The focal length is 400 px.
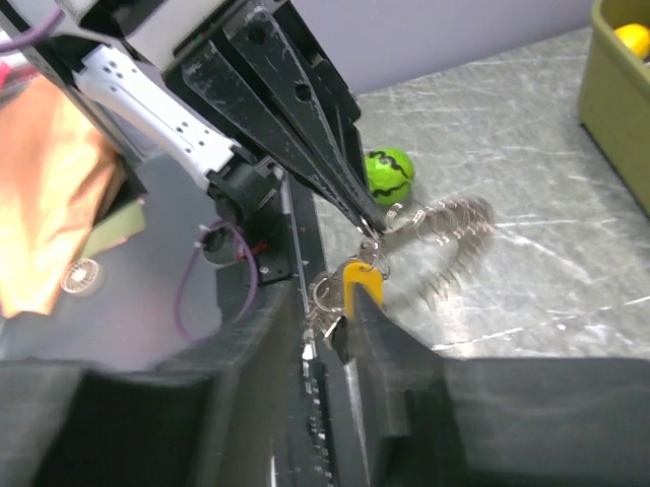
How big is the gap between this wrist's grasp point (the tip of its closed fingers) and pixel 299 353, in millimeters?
381

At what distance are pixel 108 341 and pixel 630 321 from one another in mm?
679

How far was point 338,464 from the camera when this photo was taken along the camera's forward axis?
0.43m

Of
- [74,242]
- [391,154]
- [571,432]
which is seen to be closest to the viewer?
[571,432]

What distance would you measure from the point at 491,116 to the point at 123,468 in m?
0.72

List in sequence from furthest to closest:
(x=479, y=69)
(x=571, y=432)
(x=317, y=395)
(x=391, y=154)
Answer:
(x=479, y=69) > (x=391, y=154) > (x=317, y=395) > (x=571, y=432)

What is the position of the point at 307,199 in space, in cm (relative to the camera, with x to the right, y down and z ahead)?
(-4.1, -6.8, 65.0)

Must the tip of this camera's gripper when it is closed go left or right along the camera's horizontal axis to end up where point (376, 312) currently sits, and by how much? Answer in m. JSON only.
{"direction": "right", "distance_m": 0.017}

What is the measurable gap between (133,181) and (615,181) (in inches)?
31.53

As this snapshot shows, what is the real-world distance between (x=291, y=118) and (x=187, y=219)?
0.53m

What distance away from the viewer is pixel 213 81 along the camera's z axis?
18.0 centimetres

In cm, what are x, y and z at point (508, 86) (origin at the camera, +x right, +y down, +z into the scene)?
(30.5, -26.8, 68.7)

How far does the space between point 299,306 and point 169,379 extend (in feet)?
1.67

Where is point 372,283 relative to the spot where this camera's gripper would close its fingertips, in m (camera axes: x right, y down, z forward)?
(0.024, 0.001, 0.035)

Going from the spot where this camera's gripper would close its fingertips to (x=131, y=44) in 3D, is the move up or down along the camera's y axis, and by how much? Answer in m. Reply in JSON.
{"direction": "up", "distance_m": 0.104}

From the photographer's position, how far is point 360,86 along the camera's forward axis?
786 mm

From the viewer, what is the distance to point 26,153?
74.8 centimetres

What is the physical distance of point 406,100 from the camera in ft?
2.38

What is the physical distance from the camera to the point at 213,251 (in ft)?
2.03

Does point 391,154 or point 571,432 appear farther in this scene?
point 391,154

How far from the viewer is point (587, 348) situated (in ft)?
1.43

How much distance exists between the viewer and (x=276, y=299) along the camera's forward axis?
4.86 inches

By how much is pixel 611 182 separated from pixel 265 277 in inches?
19.61

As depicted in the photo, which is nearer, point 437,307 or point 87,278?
point 437,307

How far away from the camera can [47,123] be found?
767 millimetres

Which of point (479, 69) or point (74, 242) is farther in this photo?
point (479, 69)

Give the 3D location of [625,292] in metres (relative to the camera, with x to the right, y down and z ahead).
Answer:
(0.341, 0.060, 0.460)
